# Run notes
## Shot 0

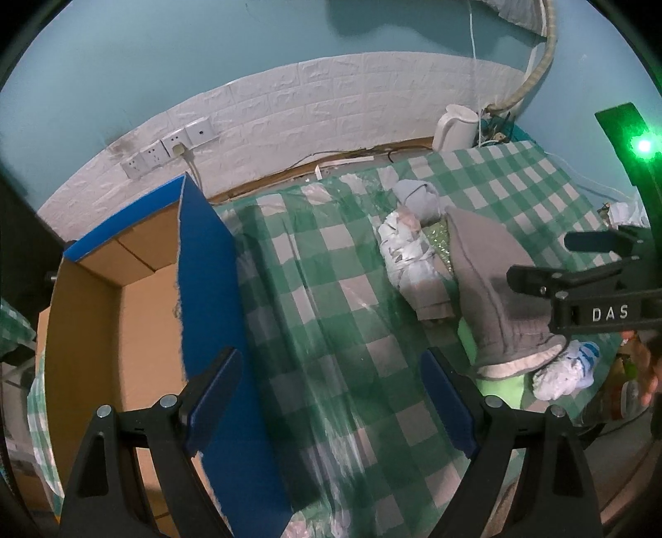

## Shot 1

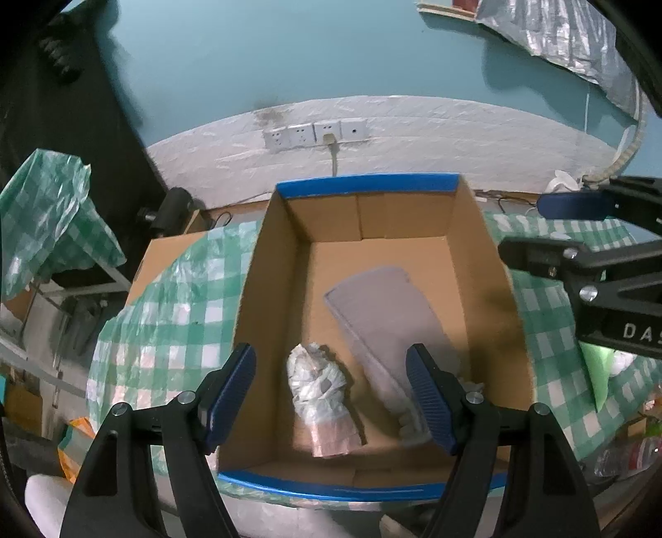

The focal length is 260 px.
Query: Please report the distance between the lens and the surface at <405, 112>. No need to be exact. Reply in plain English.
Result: 65 cm, roughly.
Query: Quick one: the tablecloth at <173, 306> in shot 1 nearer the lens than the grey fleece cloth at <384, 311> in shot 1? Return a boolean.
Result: false
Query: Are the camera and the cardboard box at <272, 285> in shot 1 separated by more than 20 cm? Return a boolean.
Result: true
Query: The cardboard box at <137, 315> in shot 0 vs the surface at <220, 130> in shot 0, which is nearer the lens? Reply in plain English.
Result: The cardboard box at <137, 315> in shot 0 is closest.
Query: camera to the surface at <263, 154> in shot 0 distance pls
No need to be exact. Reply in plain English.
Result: It's roughly 76 cm from the lens.
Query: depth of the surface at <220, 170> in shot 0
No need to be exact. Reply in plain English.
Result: Depth: 75 cm.
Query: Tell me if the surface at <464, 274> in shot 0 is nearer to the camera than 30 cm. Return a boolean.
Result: true
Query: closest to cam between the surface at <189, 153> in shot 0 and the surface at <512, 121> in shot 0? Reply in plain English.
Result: The surface at <189, 153> in shot 0 is closer.
